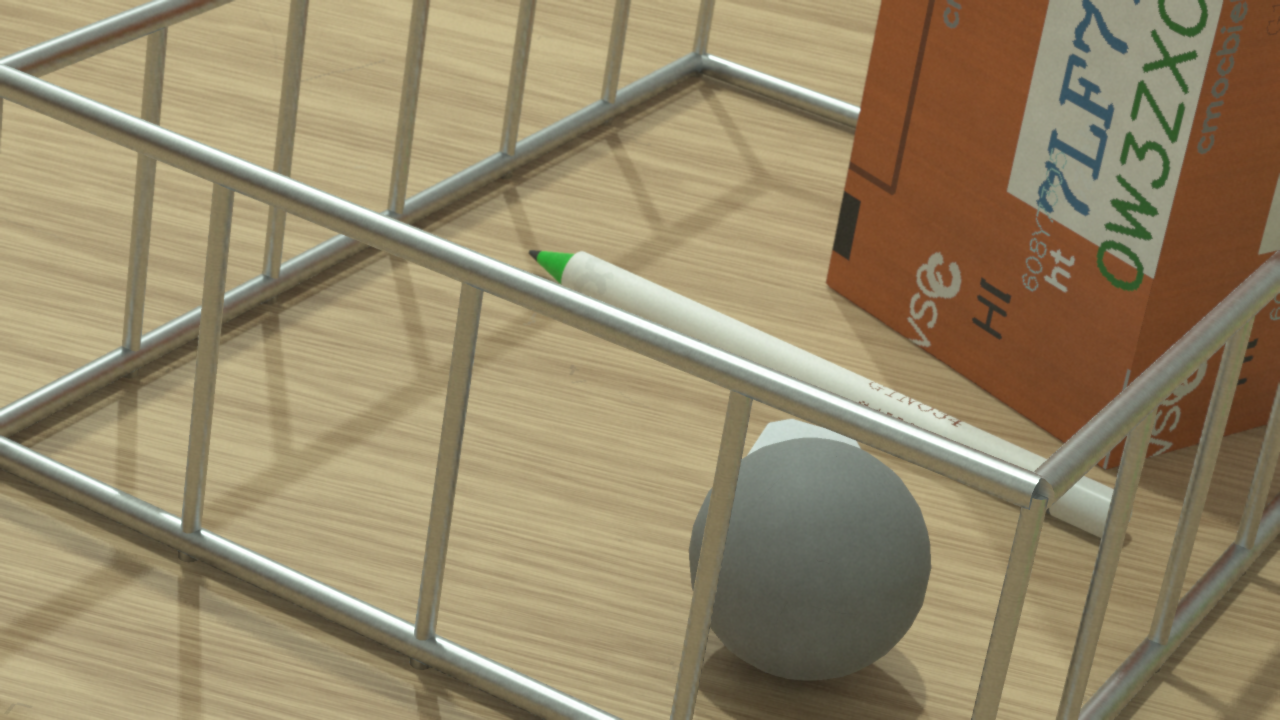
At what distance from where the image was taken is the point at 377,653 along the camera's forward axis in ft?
1.777

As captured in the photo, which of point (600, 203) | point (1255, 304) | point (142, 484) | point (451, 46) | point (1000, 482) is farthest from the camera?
point (451, 46)

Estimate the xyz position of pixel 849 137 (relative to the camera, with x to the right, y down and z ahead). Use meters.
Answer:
(0.053, -0.056, 0.782)

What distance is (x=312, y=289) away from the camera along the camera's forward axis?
2.173ft

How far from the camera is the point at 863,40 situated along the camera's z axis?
84.5 cm

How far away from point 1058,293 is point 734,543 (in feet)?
0.453

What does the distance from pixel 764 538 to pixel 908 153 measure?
0.164m

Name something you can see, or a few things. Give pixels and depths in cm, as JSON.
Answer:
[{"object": "ball", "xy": [817, 560], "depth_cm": 52.8}]

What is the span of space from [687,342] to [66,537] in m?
0.136

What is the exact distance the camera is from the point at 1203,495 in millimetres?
558

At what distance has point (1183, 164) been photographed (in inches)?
24.04

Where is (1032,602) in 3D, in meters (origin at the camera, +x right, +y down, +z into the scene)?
(0.075, 0.046, 0.591)

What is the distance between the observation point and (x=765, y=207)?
0.736 metres

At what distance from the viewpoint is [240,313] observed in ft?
2.105

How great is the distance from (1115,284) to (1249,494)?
5.3 centimetres

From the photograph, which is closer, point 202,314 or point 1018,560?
point 1018,560

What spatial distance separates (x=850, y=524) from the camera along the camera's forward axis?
1.740 ft

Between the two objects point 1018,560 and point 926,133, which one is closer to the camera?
point 1018,560
